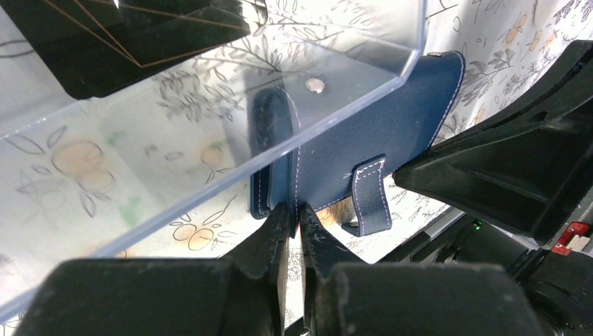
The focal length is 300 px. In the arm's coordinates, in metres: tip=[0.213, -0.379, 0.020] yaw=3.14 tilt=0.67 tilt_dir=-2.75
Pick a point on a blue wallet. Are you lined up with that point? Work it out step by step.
Blue wallet: at (336, 168)
Spot straight below the gripper: (283, 198)
Gap right in the image ≈ 0.020 m
Gap up in the image ≈ 0.020 m
Image right, in the arm's axes = (cos(yaw), sin(yaw)) = (cos(3.14), sin(3.14)) = (-1.000, 0.002)
Image up, in the arm's axes = (-sin(yaw), cos(yaw)) = (-0.002, -1.000)
Move = gap right × image right + gap up × image up = 0.020 × (-1.000, 0.002) + 0.020 × (-0.002, -1.000) = (-0.020, -0.020) m
Goal = tip + move = (0.213, -0.379) + (-0.020, -0.020) = (0.193, -0.399) m
Distance to move = √((-0.020)² + (-0.020)²) = 0.028 m
Lined up (within 0.02 m)? 0.028 ≥ 0.02, so no
